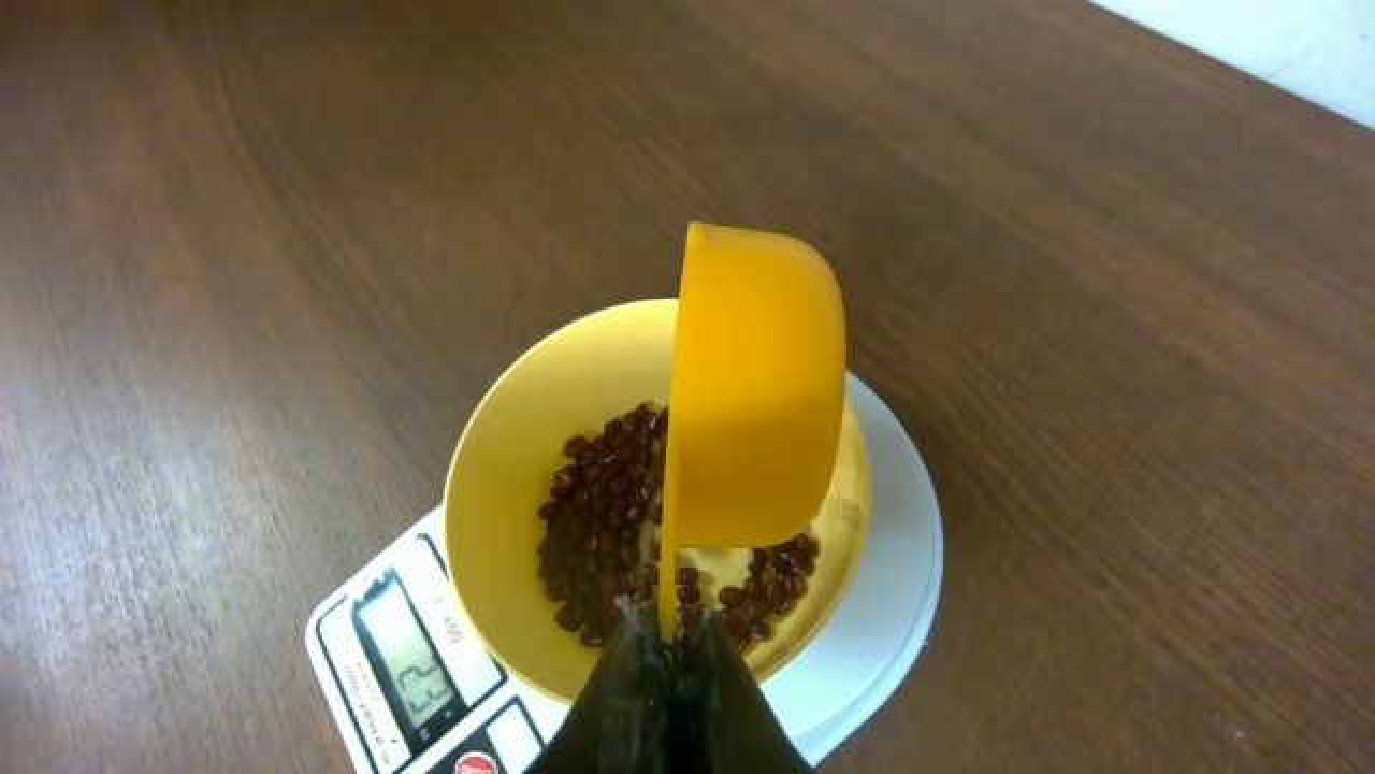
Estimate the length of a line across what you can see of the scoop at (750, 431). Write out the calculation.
True size ≈ 2.9 cm
Edges: (670, 426), (838, 437)
Size in the image = √((838 − 670)² + (437 − 426)²) = 168 px
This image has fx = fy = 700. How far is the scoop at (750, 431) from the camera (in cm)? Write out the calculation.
Depth = focal length × true size / size in the image = 700 × 2.9 / 168 = 12.1 cm
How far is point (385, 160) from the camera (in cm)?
41.5
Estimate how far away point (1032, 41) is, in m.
0.369
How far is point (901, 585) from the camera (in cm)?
21.2
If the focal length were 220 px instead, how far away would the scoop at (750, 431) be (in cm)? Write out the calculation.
Depth = focal length × true size / size in the image = 220 × 2.9 / 168 = 3.8 cm
